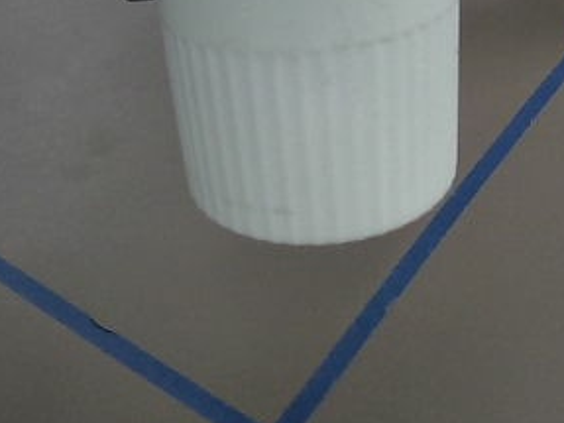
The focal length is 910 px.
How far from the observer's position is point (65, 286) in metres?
0.419

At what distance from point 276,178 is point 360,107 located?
0.031 meters

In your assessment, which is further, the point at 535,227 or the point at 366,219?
the point at 535,227

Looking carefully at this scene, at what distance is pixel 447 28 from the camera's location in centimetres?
24.5

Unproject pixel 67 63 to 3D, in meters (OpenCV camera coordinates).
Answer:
(-0.128, -0.088, 0.541)

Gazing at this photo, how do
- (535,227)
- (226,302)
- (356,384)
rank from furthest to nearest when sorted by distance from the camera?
(535,227)
(226,302)
(356,384)

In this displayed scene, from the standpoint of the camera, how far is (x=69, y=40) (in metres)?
0.560

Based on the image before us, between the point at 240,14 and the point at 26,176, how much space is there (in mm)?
276

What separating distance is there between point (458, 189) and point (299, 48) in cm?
24.7

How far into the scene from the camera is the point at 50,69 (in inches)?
21.20

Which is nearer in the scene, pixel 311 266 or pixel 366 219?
pixel 366 219

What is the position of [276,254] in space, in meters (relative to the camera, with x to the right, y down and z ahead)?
(-0.003, 0.020, 0.430)

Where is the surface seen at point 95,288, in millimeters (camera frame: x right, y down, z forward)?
(-84, 34, 418)

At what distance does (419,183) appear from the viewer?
0.261m

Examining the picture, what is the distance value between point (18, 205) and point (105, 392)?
12.4 cm

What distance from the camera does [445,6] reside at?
240 millimetres

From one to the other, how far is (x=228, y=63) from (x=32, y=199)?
0.823 feet

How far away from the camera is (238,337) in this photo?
1.300 feet

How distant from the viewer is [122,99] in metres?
0.517

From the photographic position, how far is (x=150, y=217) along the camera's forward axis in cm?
44.8

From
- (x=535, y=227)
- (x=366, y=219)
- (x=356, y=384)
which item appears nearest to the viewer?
(x=366, y=219)

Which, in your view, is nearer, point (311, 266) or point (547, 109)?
point (311, 266)

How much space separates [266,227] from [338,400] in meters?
0.134
